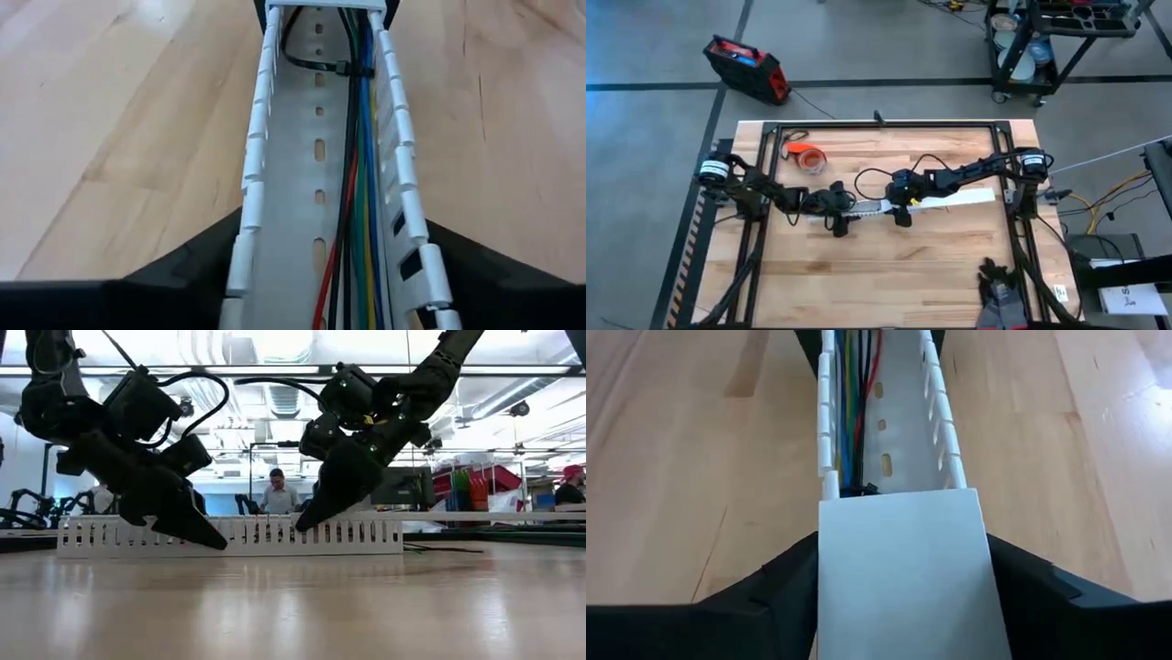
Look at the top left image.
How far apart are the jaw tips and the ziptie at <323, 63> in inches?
It's 3.5 inches.
